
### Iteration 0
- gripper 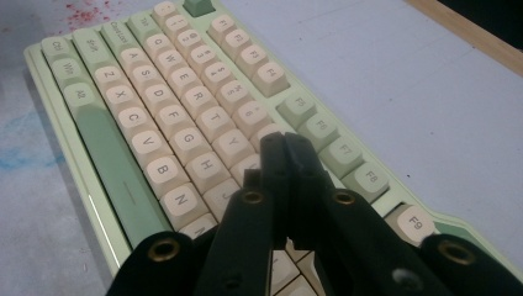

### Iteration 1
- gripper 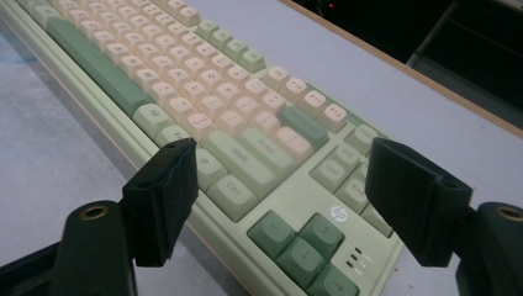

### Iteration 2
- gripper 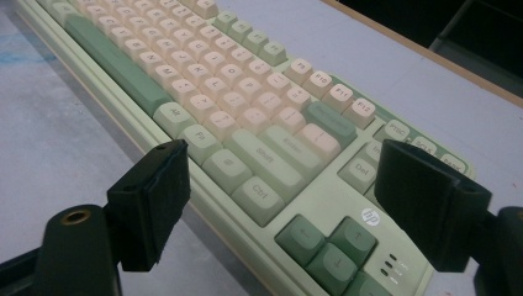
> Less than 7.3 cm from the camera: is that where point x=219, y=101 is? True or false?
false
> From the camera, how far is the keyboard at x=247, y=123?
approximately 16.6 cm
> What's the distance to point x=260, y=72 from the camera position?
approximately 19.5 cm
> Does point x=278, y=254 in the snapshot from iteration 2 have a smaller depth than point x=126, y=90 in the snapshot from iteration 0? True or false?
true
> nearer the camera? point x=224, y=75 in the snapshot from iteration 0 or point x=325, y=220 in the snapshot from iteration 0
point x=325, y=220 in the snapshot from iteration 0
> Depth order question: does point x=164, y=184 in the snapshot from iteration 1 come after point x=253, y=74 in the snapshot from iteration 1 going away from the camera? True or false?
false
